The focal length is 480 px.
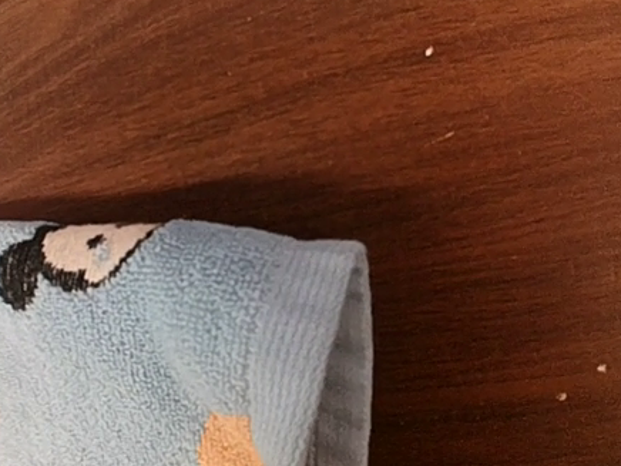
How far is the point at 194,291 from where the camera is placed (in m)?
0.10

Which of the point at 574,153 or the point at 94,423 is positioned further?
the point at 94,423

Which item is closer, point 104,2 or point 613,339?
point 613,339

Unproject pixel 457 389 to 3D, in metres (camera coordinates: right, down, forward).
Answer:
(0.035, 0.037, 0.108)

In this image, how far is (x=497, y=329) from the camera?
10.5 centimetres

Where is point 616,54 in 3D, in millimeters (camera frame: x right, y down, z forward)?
(73, -42, 94)

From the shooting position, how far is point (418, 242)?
10.9cm

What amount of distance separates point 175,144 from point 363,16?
0.193 feet

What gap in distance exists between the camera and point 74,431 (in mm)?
124

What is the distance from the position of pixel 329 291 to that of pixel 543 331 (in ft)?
0.17

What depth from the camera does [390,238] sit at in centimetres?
11.1

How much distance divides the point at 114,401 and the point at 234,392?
4.3cm

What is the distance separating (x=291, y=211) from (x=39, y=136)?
90 millimetres

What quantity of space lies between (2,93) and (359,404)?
6.06 inches

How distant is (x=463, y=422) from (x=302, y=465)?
45mm

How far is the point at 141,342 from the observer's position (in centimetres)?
10.7

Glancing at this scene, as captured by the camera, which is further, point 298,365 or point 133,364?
point 133,364

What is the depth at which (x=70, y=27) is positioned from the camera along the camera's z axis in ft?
0.44

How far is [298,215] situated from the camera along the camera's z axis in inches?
4.57

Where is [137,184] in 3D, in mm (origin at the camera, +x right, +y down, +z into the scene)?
(-48, -14, 128)

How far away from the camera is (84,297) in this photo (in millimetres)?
112
